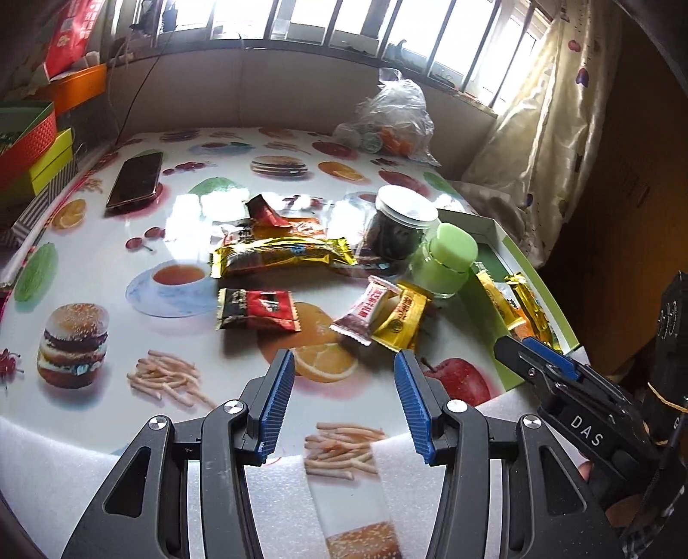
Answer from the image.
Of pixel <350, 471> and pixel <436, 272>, pixel <350, 471> is lower.
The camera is 18.2 cm above the table.
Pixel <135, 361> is 0.0 cm above the table.
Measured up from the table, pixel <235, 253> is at 2.0 cm.
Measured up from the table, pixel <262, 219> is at 2.0 cm.
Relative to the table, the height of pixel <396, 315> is 1.9 cm.
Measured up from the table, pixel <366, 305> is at 2.0 cm.
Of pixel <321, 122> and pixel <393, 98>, pixel <321, 122> is lower.
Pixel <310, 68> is 15.5 cm above the table.
